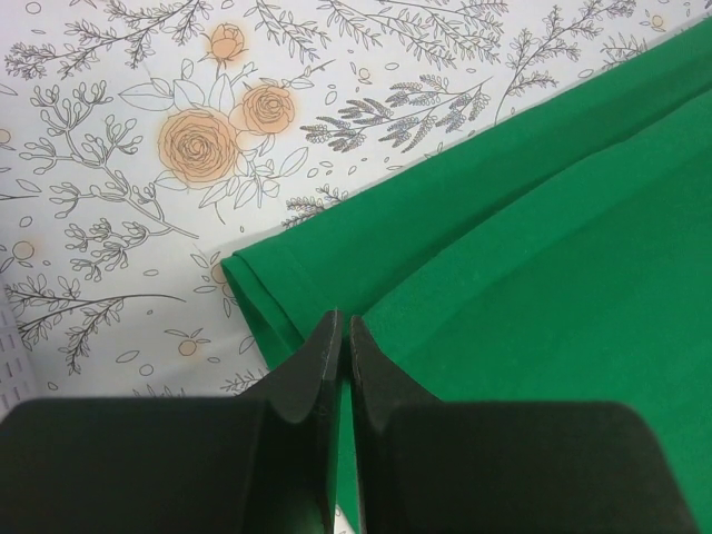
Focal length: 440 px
Quick one: the spot at pixel <159, 374> nearer the lens than the spot at pixel <497, 110>? Reply YES or NO.
=> YES
Please report how much more distance separates the camera from the spot at pixel <576, 352> than from the spot at pixel <176, 375>. (in centimetres)
=> 4.3
How far is the spot at pixel <238, 197> from where the picture was taken (centimetres)?
=> 22.6
Find the depth of the spot at pixel <187, 67>. (in centimetres)
=> 22.1
What depth does the camera see the spot at pixel <355, 33> at (centimetres)?
=> 23.7
In the actual world, the spot at pixel <159, 374> is how far from the spot at pixel <497, 110> (centimetres)?
=> 23.5
Give an estimate of the distance between the spot at pixel <355, 33> and the spot at pixel <176, 375>. (in centimetres)
=> 20.5
